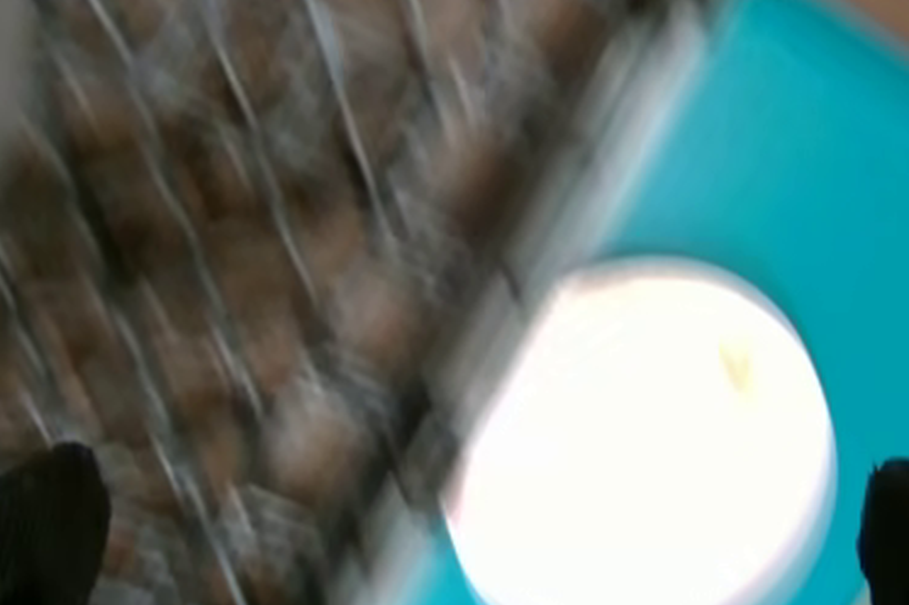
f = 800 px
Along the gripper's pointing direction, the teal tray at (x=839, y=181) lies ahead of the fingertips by 281 mm.
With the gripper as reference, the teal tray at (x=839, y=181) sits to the right.
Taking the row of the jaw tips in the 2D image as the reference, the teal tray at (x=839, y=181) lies above it.
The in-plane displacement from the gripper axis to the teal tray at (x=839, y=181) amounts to 172 mm right and 85 mm down.
